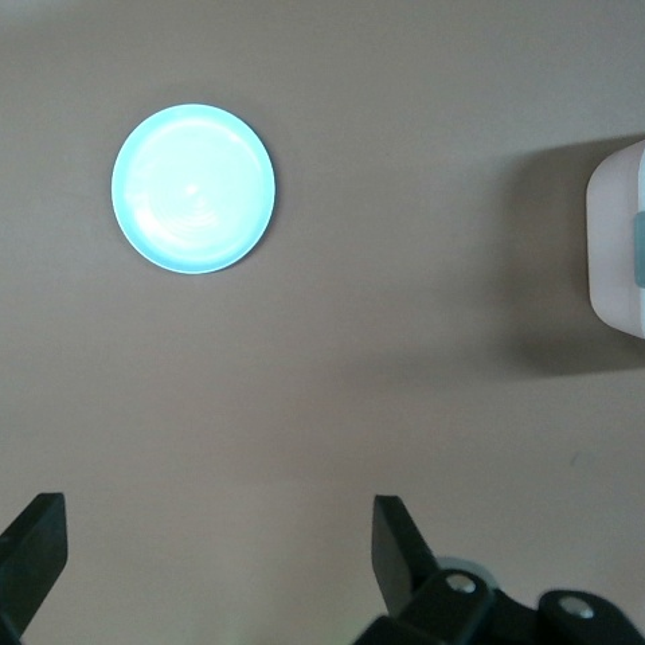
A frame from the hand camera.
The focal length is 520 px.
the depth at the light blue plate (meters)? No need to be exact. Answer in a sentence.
The estimated depth of the light blue plate from the camera is 0.59 meters.
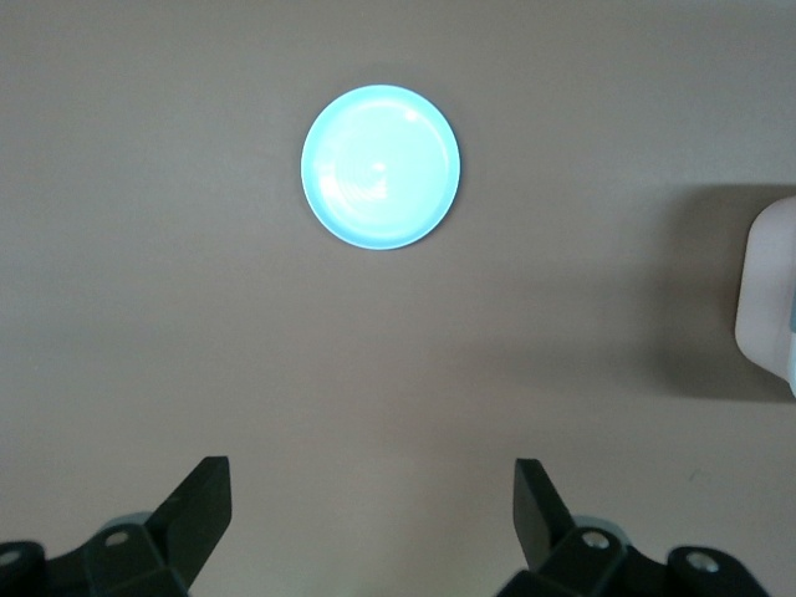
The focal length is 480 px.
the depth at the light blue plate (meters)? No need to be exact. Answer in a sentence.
The estimated depth of the light blue plate from the camera is 0.57 meters.
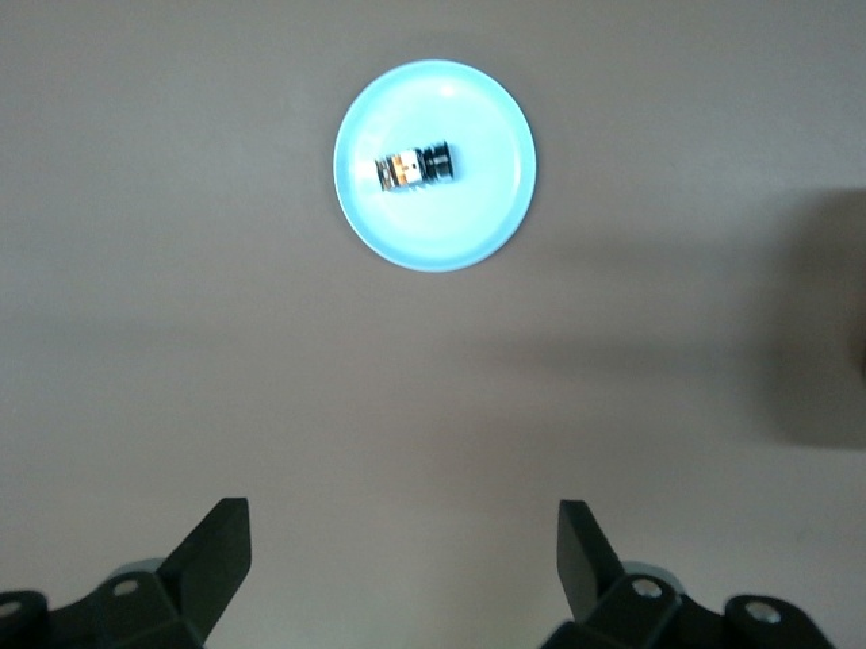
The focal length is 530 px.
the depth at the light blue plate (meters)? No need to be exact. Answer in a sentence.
The estimated depth of the light blue plate from the camera is 0.50 meters.
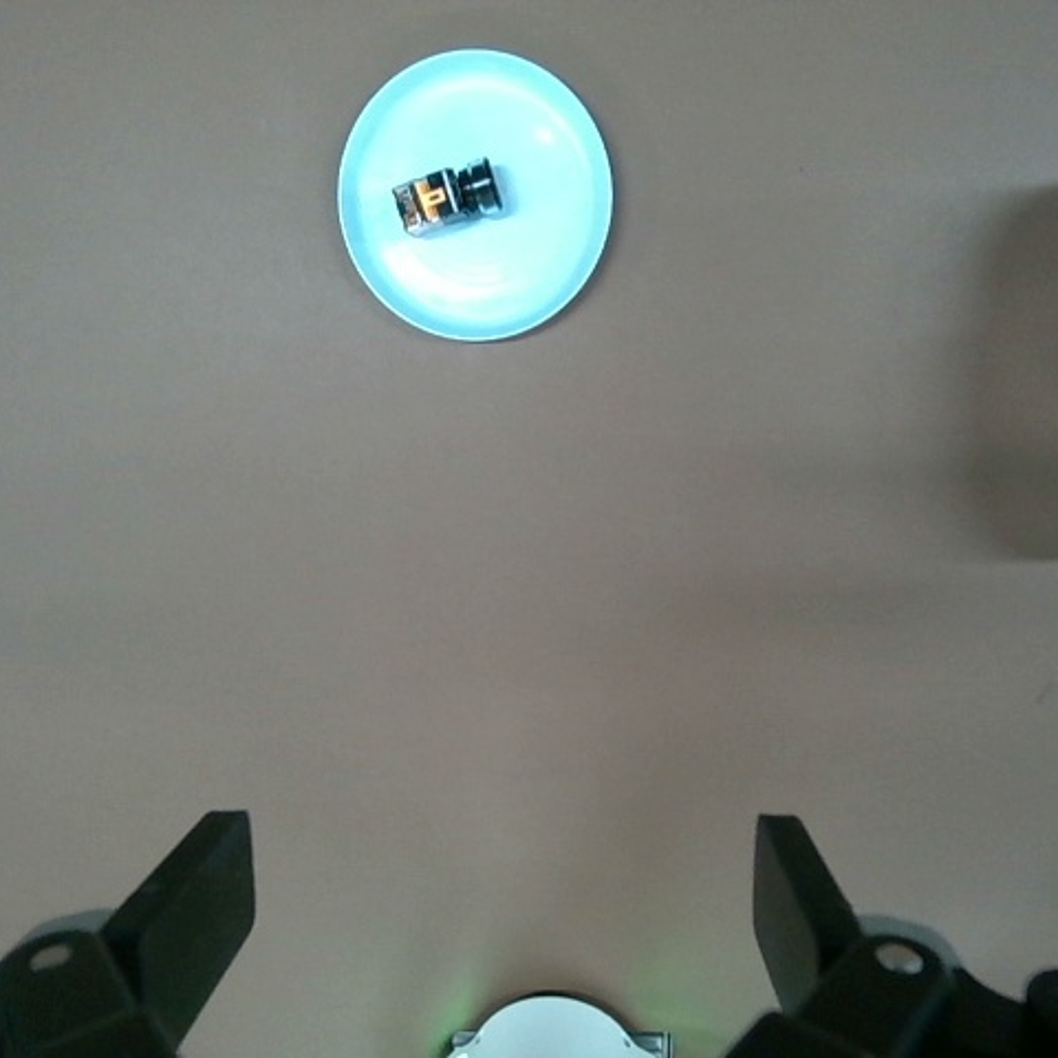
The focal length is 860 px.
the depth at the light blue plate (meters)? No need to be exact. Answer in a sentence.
The estimated depth of the light blue plate from the camera is 0.59 meters.
